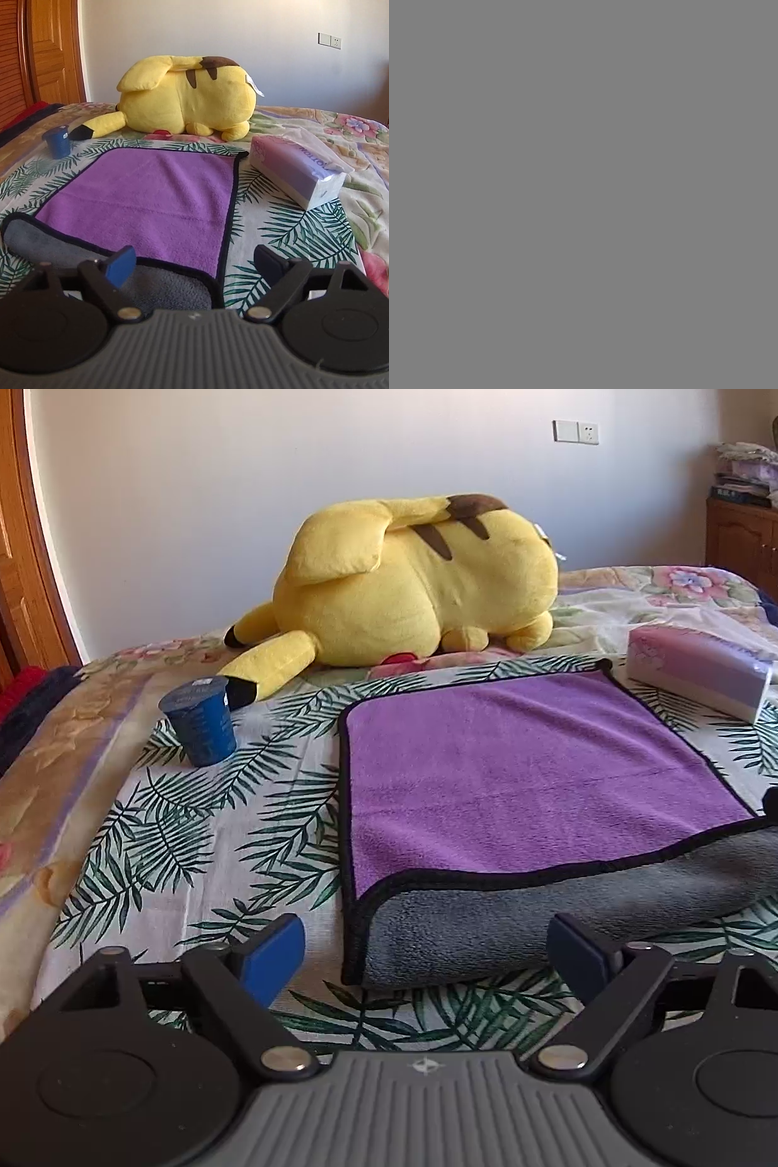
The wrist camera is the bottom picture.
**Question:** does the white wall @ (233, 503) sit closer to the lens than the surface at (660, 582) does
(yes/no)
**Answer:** No.

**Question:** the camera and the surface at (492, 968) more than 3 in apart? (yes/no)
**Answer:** Yes.

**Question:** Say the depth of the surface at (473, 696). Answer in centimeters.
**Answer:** 42.8 cm.

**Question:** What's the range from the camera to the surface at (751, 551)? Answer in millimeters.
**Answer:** 1121 mm.

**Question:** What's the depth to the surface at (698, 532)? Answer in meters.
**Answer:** 1.338 m.

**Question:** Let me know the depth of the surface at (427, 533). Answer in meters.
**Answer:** 0.543 m.

